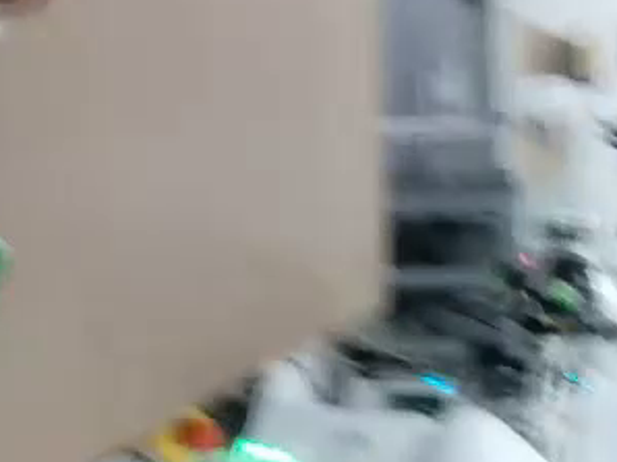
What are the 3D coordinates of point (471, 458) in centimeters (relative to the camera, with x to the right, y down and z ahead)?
(18.8, 26.5, 83.3)

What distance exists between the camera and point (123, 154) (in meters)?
0.660

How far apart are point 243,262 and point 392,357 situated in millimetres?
2481

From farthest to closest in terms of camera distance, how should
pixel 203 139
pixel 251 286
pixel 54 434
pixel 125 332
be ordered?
pixel 251 286 > pixel 203 139 > pixel 125 332 > pixel 54 434

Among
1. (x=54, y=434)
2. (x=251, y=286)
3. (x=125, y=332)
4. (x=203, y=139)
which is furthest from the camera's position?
(x=251, y=286)

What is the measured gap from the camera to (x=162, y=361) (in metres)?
0.708

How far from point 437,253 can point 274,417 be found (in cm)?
219.6

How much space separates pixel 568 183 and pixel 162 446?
8.728ft

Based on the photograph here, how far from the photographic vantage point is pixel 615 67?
306.3 cm

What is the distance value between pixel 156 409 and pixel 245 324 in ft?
0.551

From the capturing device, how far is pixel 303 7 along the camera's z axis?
0.921 meters

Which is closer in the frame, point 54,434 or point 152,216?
point 54,434

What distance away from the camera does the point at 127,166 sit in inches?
26.19

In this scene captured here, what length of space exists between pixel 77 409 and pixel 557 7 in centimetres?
420.5

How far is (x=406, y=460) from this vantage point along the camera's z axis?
932 mm

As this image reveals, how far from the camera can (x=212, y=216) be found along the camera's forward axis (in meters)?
0.775

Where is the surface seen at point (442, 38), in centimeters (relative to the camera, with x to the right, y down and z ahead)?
(69.6, -105.9, 395.5)

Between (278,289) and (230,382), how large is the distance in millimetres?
137

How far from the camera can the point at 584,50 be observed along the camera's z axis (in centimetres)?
286.7

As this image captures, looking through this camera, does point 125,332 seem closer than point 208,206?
Yes

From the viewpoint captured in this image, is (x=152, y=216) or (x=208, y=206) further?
(x=208, y=206)

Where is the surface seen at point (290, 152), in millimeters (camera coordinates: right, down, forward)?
(-22, -96, 908)

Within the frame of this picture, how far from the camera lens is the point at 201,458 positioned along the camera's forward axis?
3.175 feet
